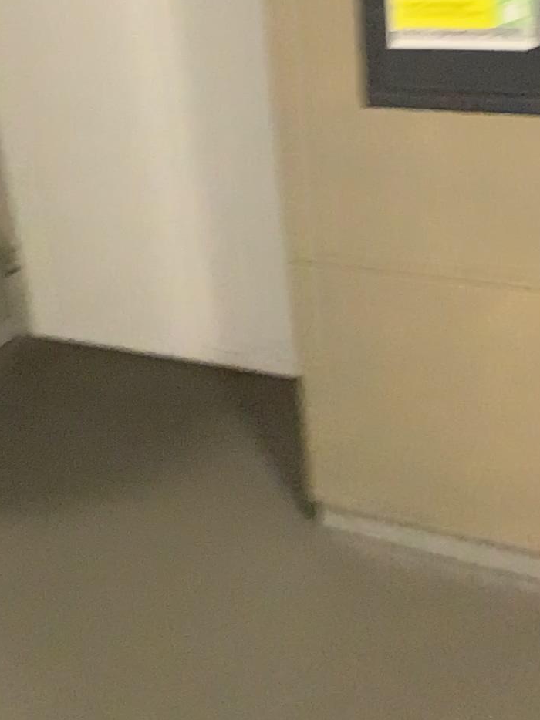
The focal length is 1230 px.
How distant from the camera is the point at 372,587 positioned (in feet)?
7.36

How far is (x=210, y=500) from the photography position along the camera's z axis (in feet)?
8.26

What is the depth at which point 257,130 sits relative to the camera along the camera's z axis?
2633 mm

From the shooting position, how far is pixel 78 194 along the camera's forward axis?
2939mm

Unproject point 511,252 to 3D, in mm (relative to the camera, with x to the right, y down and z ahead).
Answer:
(379, -170, 1947)

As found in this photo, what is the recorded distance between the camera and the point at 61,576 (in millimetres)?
2341

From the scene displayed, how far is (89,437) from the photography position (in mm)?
2755

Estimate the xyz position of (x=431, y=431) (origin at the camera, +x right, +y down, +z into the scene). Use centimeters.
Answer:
(28, 12, 219)

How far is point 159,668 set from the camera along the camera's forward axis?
211 centimetres

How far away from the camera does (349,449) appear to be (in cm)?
230

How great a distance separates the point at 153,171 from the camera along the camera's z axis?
281cm
